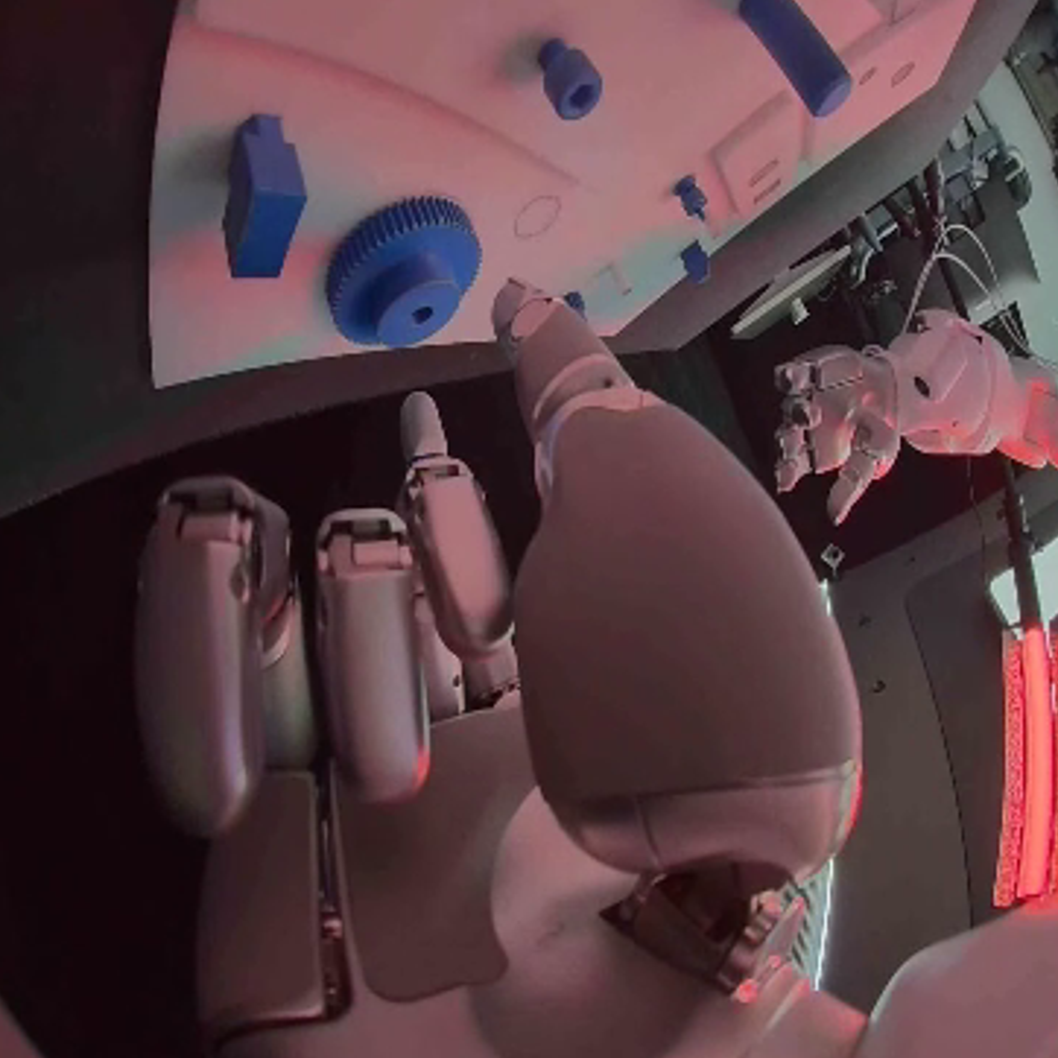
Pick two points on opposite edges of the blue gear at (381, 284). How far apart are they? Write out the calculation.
Actual size ≈ 5.8 cm
Opposite edges: (331, 310), (475, 238)
Apparent size = sqrt((475 - 331)^2 + (310 - 238)^2) = 161 px
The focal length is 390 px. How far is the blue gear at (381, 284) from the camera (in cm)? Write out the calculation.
Depth = focal length * actual size / apparent size = 390 * 5.8 / 161 = 14.0 cm
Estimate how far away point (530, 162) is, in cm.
13.0
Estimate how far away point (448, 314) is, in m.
0.154
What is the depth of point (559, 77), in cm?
7.6
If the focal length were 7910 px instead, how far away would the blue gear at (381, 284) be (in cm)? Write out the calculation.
Depth = focal length * actual size / apparent size = 7910 * 5.8 / 161 = 285.0 cm
